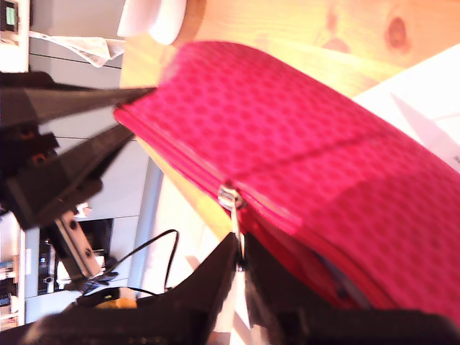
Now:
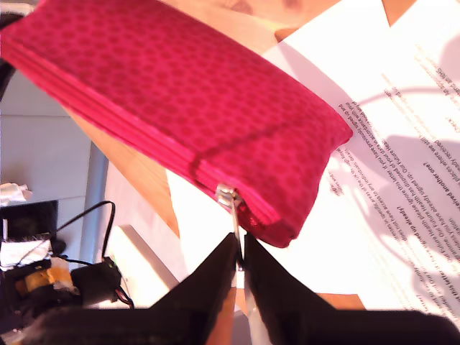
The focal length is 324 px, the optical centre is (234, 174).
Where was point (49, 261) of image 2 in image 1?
[118, 290]
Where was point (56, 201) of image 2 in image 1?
[111, 219]
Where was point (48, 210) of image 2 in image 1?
[103, 228]
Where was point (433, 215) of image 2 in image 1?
out of view
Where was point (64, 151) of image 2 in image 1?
[123, 172]
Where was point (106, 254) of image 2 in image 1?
[167, 283]
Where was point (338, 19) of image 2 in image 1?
[457, 60]
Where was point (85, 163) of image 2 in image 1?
[140, 184]
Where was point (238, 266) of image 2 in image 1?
moved
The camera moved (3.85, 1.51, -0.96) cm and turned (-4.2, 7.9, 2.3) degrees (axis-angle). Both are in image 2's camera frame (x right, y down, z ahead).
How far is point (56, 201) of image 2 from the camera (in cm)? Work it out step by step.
Match in image 1: (111, 219)
Lens distortion: small
Corrected for the turn = (111, 219) rotated by (4.2, -7.9, -2.3) degrees = (60, 203)
Shift in x = 60 - 56 = 4 px, too small to triangulate
Estimated depth ≈ 281.0 cm
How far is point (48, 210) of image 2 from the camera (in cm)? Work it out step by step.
Match in image 1: (103, 228)
Lens distortion: small
Corrected for the turn = (103, 228) rotated by (4.2, -7.9, -2.3) degrees = (51, 213)
Shift in x = 51 - 48 = 3 px, too small to triangulate
Estimated depth ≈ 281.4 cm
